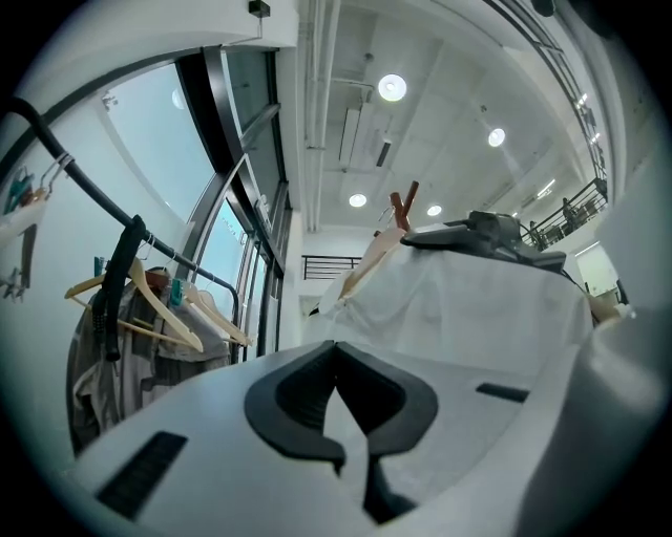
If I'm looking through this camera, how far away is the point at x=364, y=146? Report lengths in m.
3.121 m
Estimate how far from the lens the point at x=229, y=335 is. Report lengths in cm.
41.3 cm
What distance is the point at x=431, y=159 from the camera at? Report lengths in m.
3.391 m
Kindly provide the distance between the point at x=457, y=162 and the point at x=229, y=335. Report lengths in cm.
569.4 cm
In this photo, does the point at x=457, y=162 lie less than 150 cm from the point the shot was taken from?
no
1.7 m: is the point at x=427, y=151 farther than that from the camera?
yes
